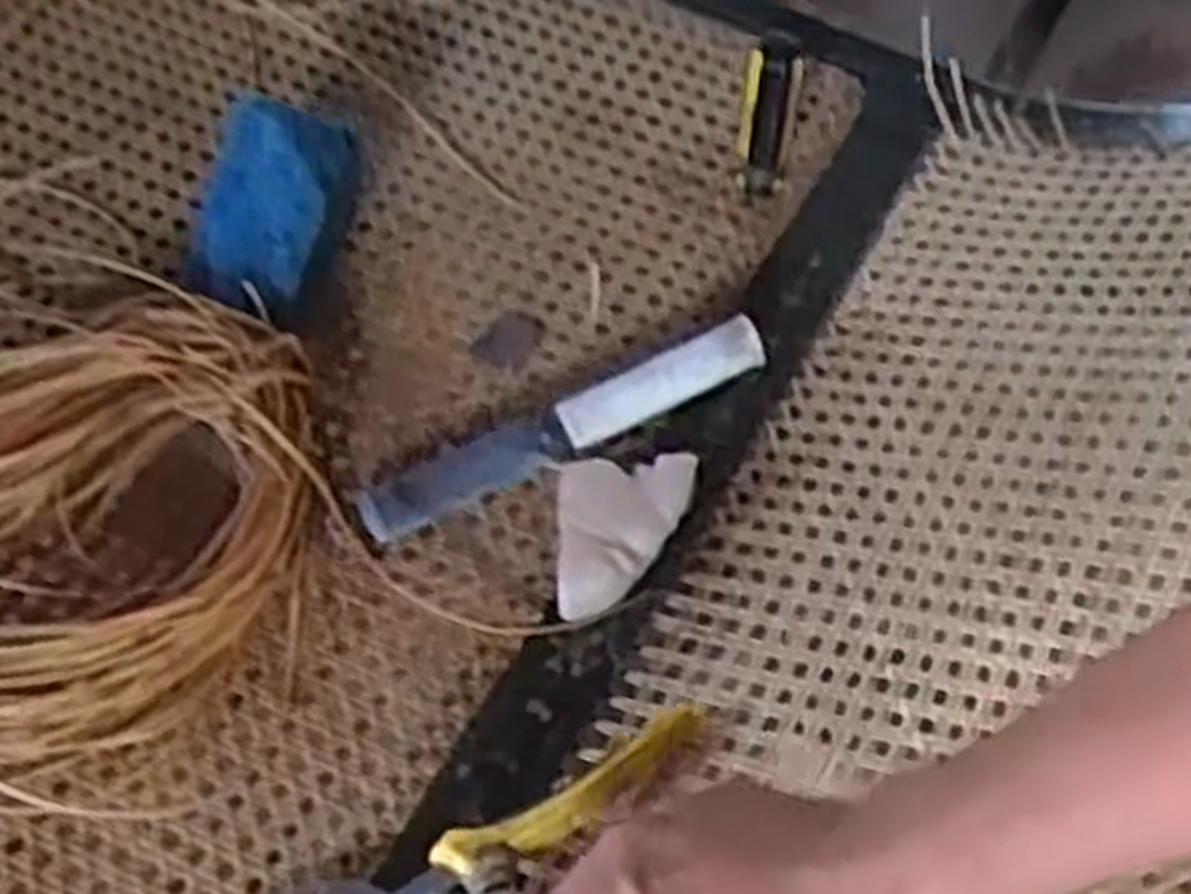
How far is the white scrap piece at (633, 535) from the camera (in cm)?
60.7
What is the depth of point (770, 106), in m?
0.650
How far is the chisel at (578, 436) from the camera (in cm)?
62.3
